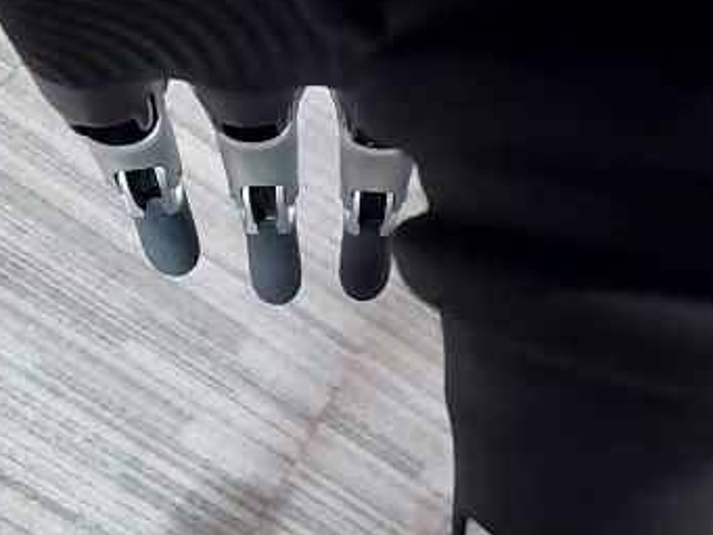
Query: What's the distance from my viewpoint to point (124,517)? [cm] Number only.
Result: 51.3
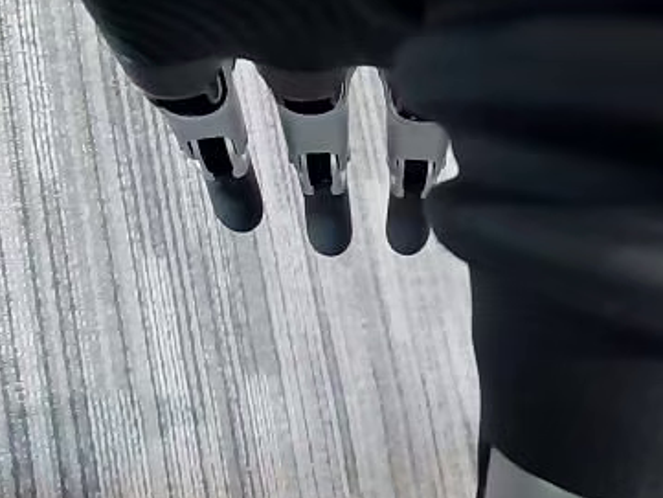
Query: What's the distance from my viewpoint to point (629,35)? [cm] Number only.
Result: 4.9
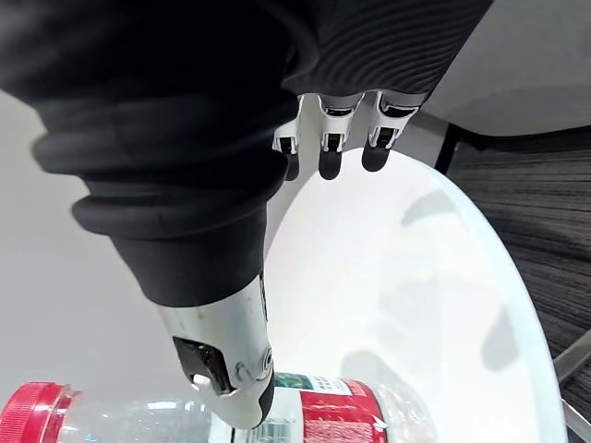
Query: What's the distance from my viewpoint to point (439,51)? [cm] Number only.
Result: 6.9
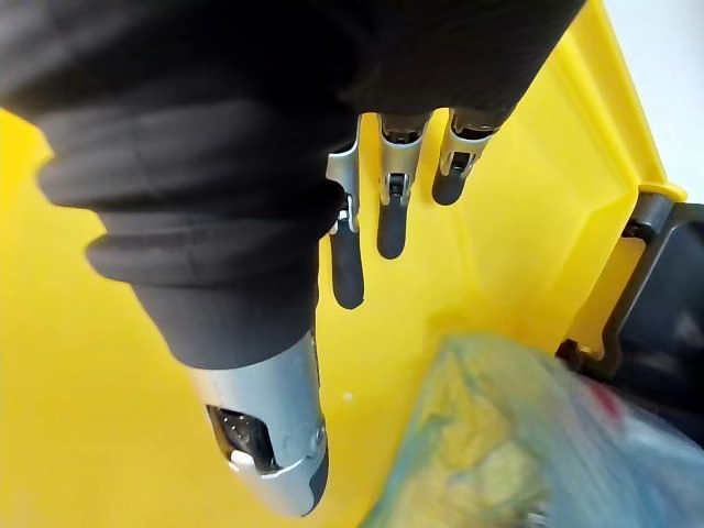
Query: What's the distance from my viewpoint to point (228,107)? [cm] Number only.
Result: 4.3
